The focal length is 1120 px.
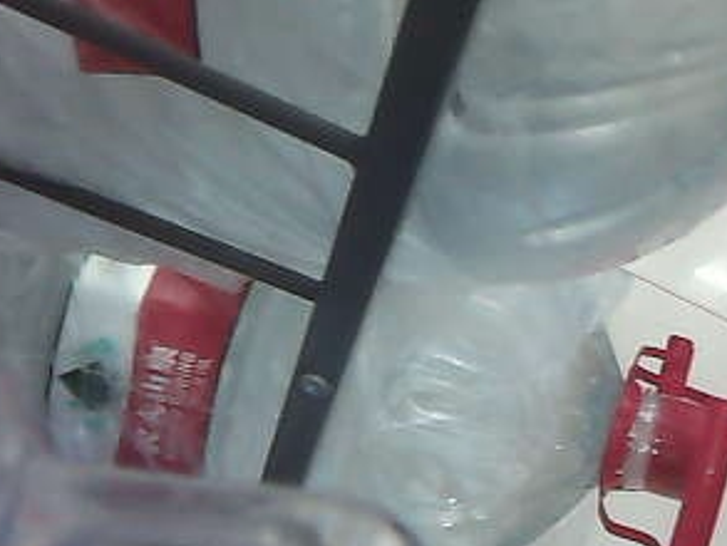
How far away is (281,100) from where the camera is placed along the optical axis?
1.380 ft

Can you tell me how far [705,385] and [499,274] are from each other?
0.635 metres

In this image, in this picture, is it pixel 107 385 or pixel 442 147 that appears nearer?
pixel 442 147

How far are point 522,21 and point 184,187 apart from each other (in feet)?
0.569

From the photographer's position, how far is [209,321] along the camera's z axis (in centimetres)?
65.8

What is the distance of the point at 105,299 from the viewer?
0.675 metres

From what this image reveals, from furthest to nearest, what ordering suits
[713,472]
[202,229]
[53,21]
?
[713,472] → [202,229] → [53,21]

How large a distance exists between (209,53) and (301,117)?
70 millimetres

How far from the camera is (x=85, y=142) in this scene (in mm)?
495

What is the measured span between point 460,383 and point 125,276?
0.203 m

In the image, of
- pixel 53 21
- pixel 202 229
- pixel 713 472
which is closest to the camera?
pixel 53 21

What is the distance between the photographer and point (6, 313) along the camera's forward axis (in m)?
0.696

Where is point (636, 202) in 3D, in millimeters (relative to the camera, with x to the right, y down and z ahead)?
(106, -27, 431)

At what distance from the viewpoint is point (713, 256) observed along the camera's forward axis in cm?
113.3

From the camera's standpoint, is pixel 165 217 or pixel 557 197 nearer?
pixel 557 197

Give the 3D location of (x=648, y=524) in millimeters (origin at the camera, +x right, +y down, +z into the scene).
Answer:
(180, 160, 708)

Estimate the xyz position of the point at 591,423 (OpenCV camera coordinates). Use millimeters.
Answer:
(137, 91, 672)

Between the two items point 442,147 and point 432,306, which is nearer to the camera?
point 442,147

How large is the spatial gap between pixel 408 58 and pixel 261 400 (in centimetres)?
35.4

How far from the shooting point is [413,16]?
0.314m

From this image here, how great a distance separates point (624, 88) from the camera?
39.7 centimetres

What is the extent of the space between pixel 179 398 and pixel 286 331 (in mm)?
82

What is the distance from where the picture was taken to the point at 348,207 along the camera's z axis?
38.6 cm
